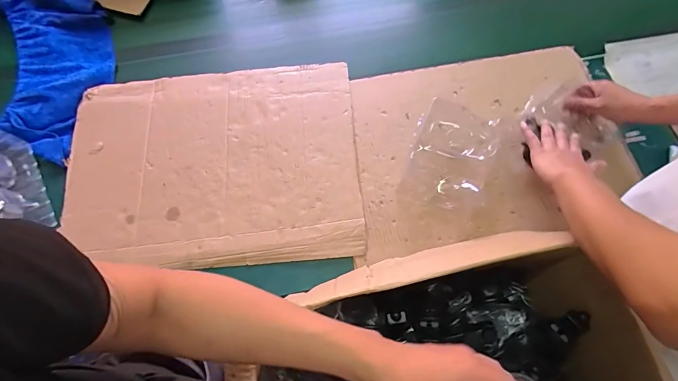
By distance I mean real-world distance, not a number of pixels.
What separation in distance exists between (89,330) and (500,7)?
0.889 meters

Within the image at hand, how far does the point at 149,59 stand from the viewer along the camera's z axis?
2.398 feet

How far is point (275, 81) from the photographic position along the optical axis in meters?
0.707

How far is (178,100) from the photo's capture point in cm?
69.2

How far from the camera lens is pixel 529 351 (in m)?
0.555

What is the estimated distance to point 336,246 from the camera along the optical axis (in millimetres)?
609

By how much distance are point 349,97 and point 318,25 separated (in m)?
0.204

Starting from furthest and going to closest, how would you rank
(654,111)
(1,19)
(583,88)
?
1. (1,19)
2. (583,88)
3. (654,111)

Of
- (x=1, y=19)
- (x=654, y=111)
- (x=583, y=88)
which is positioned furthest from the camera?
(x=1, y=19)

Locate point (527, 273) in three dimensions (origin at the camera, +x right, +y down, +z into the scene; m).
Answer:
(0.305, 0.134, 0.601)

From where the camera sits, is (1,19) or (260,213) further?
(1,19)

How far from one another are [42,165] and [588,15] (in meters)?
1.105

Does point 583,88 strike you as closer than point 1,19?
Yes

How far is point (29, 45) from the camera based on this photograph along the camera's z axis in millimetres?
699

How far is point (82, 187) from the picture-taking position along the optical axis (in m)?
0.626

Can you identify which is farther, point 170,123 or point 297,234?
point 170,123

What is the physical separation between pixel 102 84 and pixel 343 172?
47.8 cm

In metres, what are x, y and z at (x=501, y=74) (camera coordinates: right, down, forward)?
(0.305, -0.218, 0.695)

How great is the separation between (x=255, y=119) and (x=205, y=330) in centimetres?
43.2

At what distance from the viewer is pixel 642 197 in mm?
486

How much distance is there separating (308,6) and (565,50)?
1.682 feet

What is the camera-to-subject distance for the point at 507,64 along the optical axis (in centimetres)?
70.2

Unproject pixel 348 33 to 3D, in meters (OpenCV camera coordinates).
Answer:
(0.020, -0.329, 0.779)
